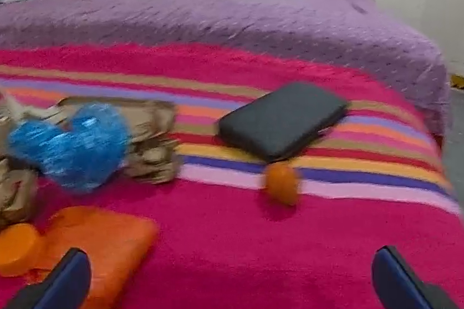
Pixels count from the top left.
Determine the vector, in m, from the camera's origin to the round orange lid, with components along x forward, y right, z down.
0.179, -0.139, 0.065
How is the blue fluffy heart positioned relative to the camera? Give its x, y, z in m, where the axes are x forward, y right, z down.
0.229, -0.113, -0.002
